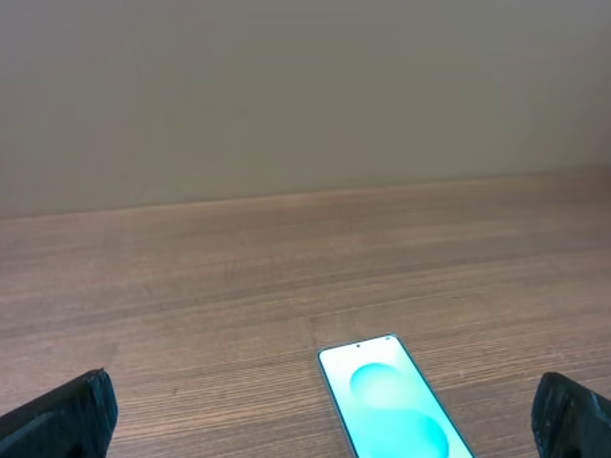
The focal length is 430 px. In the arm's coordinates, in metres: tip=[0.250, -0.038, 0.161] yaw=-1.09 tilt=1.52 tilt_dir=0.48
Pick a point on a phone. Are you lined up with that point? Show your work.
Phone: at (407, 446)
Where the gripper would land if lowered vertically: below the picture
Gap right in the picture: about 0.049 m
Gap up in the picture: about 0.107 m
Picture right, in the arm's axes = (cos(yaw), sin(yaw)) = (cos(-1.09), sin(-1.09)) = (0.462, -0.887)
Picture up, in the arm's axes = (-sin(yaw), cos(yaw)) = (0.887, 0.462)
Move = gap right * picture right + gap up * picture up = 0.049 * (0.462, -0.887) + 0.107 * (0.887, 0.462) = (0.118, 0.006) m
Goal = tip + move = (0.250, -0.038) + (0.118, 0.006) = (0.368, -0.032) m
Distance to move = sqrt(0.118^2 + 0.006^2) = 0.118 m
Lined up (within 0.02 m)? 0.118 >= 0.02, so no
